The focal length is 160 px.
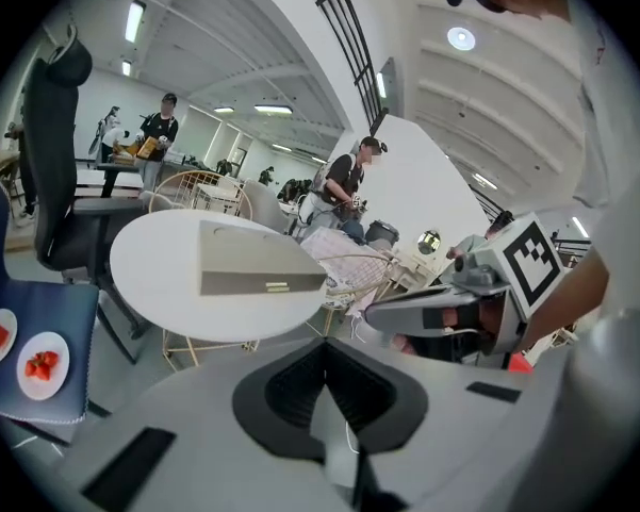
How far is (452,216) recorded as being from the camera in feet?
9.16

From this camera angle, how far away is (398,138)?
118.12 inches

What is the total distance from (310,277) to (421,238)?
11.698 ft

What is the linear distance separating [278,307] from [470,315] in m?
0.25

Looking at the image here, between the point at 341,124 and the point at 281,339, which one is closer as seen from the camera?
the point at 281,339

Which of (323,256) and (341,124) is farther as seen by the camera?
(341,124)

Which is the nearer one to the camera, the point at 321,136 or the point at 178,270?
the point at 178,270

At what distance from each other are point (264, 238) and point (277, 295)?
14.4 centimetres

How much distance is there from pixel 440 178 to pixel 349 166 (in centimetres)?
274.0

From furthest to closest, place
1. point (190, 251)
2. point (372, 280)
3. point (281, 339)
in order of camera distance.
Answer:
1. point (372, 280)
2. point (281, 339)
3. point (190, 251)

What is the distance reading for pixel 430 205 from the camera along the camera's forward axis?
2940mm

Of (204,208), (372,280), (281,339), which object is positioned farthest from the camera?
(204,208)

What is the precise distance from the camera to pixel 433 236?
9.801 feet

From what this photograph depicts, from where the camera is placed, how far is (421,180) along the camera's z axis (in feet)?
9.67

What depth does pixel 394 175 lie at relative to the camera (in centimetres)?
315.2

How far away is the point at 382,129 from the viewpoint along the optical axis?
311.4cm

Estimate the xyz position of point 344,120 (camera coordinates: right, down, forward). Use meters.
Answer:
(0.409, -2.359, 2.314)

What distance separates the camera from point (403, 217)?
10.464 ft

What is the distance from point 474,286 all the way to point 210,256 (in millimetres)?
317

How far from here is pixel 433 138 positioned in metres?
5.09

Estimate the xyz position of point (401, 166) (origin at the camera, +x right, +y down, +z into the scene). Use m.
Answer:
(1.794, -1.990, 3.065)

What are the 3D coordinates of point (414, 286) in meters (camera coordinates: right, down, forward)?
(1.973, 0.642, 3.025)

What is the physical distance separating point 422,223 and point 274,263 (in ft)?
11.96
